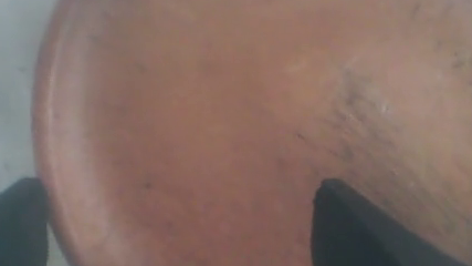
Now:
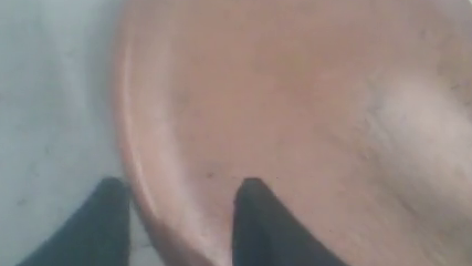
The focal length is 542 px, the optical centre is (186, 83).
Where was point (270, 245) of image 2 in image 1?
on the gripper
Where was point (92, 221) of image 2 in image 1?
on the gripper
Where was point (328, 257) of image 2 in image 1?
on the gripper
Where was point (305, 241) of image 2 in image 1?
on the gripper
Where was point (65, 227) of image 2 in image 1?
on the gripper
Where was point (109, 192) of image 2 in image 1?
on the gripper
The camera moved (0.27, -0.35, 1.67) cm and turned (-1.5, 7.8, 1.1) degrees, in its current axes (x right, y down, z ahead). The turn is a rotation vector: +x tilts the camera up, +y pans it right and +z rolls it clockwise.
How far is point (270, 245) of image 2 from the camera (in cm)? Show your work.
Same point in image 1: it moves with the camera, so can't triangulate
Estimated depth ≈ 9.8 cm
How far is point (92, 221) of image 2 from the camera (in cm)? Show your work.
Same point in image 1: it moves with the camera, so can't triangulate
Estimated depth ≈ 9.6 cm
